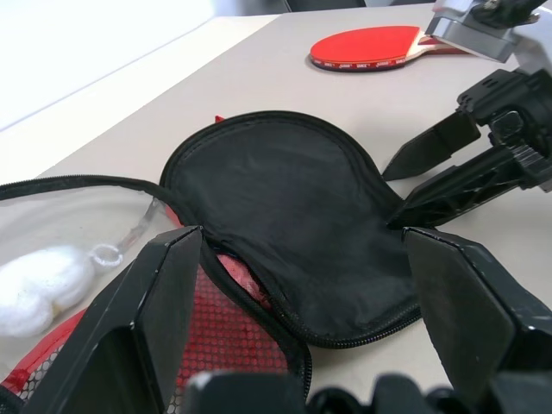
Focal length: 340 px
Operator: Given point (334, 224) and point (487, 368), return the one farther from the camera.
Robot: point (334, 224)
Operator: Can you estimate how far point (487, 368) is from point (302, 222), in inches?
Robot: 7.0
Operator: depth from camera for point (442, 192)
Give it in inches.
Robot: 7.8
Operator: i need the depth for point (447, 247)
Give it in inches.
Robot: 3.2
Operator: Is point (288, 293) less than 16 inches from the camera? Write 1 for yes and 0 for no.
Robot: 1
